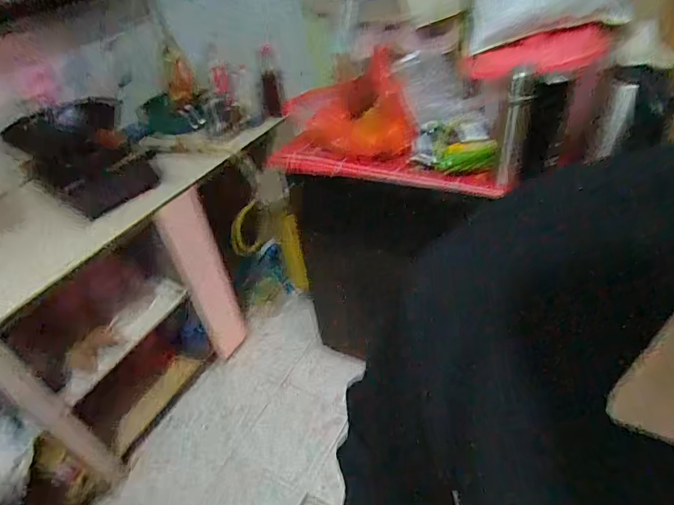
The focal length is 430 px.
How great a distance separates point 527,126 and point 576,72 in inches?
5.45

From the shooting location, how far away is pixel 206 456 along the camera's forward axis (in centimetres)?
144.5

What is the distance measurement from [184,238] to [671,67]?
1.330m

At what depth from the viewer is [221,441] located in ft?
4.905

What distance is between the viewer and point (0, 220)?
4.754 feet

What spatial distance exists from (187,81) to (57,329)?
2.773ft

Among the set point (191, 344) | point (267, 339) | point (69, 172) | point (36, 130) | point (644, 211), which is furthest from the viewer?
point (267, 339)

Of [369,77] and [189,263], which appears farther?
[189,263]

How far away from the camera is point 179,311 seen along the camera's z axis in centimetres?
152.0

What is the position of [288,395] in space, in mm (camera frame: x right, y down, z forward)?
(-181, 532, 1612)

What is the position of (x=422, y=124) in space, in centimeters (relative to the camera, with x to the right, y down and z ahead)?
(20.6, -30.9, 103.6)

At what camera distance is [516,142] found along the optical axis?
890mm

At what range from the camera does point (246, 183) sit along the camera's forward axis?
1.492 meters

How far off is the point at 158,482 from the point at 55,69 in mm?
1271

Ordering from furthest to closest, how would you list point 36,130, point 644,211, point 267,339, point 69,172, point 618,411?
point 267,339
point 69,172
point 36,130
point 644,211
point 618,411

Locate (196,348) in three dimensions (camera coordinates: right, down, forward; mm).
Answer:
(-525, 358, 1623)

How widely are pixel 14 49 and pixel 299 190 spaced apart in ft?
2.550

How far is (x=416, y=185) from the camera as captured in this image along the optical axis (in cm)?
101.6

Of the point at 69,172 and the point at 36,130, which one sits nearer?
the point at 36,130

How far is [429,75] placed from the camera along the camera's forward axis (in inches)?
41.42

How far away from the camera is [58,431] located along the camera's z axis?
119.1 cm

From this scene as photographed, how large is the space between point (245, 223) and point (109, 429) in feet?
2.637

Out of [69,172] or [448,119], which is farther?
[69,172]
